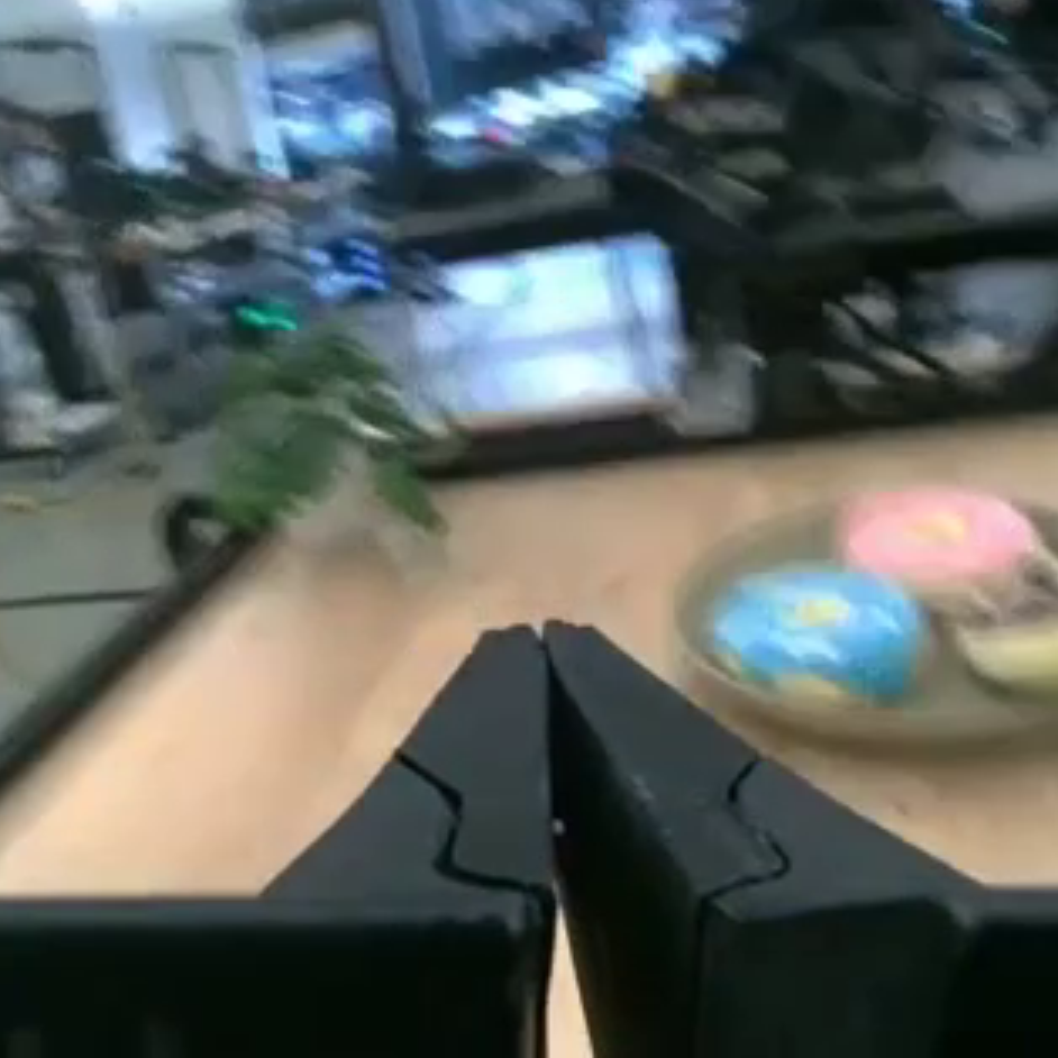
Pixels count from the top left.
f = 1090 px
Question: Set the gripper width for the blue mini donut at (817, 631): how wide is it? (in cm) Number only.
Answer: 8.3

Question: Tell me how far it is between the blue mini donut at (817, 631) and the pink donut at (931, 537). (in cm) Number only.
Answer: 8.2

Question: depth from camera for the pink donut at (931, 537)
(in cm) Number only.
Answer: 46.6

